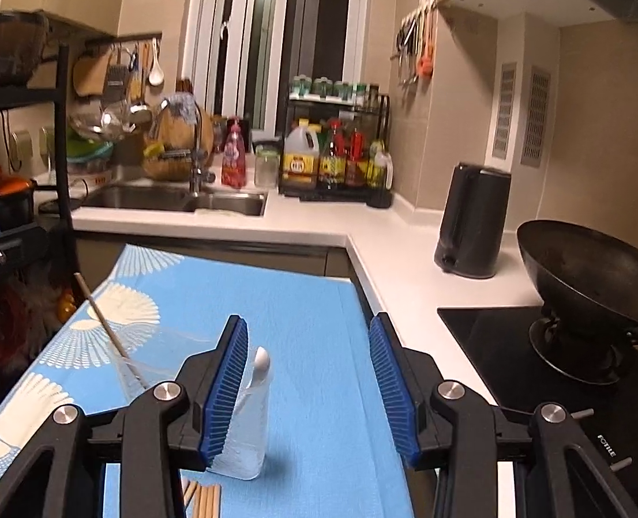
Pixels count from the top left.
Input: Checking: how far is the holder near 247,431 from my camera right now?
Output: The camera is 11.8 in from the holder near 247,431.
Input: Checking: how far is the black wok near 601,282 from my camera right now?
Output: The camera is 19.9 in from the black wok near 601,282.
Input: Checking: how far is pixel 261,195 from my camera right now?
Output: The camera is 51.3 in from pixel 261,195.
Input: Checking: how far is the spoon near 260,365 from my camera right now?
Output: The camera is 10.6 in from the spoon near 260,365.
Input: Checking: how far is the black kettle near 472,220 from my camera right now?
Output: The camera is 27.7 in from the black kettle near 472,220.
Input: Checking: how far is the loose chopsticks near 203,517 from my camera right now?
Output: The camera is 10.5 in from the loose chopsticks near 203,517.
